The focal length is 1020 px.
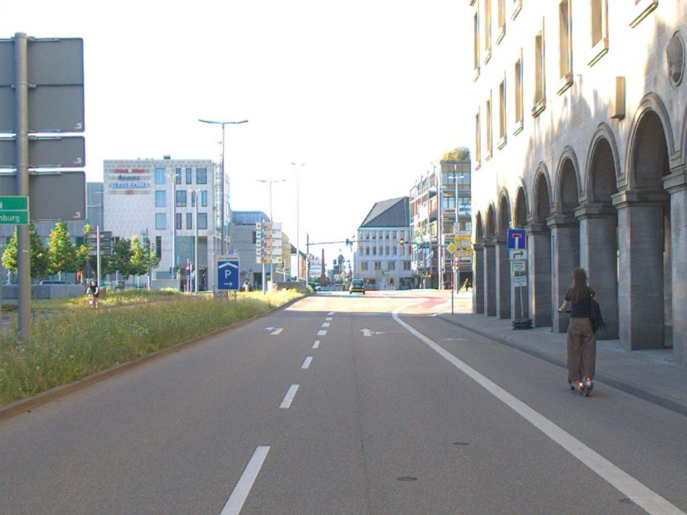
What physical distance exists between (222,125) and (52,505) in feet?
136

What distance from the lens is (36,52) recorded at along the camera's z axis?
1700cm

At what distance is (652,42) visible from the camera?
19.5 metres

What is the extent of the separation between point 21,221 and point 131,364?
11.3 feet

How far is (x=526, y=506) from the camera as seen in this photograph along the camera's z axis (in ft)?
23.1

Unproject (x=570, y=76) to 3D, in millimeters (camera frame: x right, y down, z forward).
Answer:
(5855, -4445, 26336)

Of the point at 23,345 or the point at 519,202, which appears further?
the point at 519,202

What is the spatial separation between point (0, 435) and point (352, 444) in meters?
3.44

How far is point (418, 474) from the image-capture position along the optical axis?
8.26m

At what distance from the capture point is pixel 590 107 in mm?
24616

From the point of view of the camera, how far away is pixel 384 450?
30.9 ft

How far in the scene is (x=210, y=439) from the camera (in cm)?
1003

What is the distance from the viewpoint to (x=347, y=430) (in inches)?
419

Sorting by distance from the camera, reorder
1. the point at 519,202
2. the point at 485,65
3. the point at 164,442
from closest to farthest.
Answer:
the point at 164,442, the point at 519,202, the point at 485,65

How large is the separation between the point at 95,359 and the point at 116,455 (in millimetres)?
7003

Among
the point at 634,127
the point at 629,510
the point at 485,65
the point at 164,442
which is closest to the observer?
the point at 629,510

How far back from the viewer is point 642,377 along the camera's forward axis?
15.5 meters

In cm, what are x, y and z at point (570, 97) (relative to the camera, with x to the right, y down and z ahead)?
(595, -399, 2674)

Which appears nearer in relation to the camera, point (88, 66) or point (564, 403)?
point (564, 403)

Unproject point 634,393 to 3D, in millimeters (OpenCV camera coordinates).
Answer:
(4158, 1861, 14498)

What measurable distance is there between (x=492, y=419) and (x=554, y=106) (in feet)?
60.8

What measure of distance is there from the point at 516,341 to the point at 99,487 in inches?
739

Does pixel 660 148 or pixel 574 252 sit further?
pixel 574 252
